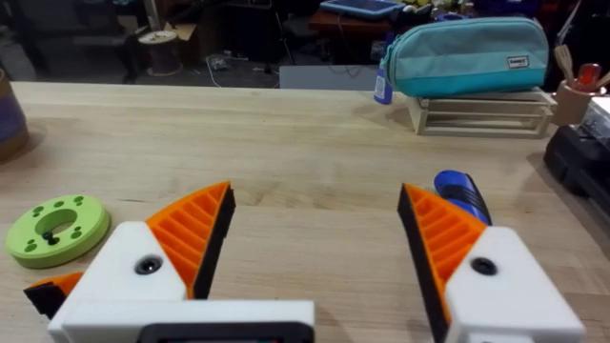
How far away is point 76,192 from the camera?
42.8 centimetres

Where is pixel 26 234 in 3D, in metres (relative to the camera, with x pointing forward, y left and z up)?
(0.348, 0.283, -0.068)

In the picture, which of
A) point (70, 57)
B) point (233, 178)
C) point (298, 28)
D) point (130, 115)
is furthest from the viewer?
point (298, 28)

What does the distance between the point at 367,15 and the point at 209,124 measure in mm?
1030

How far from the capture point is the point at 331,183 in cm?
44.0

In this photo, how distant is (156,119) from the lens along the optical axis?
1.861ft

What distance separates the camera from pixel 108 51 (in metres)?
1.890

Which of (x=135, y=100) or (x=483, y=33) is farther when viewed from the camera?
(x=135, y=100)

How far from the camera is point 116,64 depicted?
1.899 metres

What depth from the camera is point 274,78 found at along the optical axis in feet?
9.389

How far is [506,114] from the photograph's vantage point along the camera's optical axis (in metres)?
0.513

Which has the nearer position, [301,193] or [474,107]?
[301,193]

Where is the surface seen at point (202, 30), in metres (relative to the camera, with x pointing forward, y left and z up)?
(3.077, 0.941, 1.209)

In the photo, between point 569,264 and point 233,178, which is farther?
point 233,178

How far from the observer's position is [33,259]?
1.078 ft

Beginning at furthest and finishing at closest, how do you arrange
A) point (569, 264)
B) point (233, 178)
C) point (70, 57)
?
point (70, 57) > point (233, 178) > point (569, 264)

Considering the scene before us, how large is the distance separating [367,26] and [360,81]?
228 mm

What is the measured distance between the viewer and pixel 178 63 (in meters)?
2.970

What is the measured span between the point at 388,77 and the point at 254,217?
28.2 centimetres

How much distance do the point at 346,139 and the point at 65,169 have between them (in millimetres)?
387

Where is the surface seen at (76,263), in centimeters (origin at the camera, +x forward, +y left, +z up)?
(34.5, 23.0, -9.6)

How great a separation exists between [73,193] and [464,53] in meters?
0.548

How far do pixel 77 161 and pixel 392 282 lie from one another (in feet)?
1.440
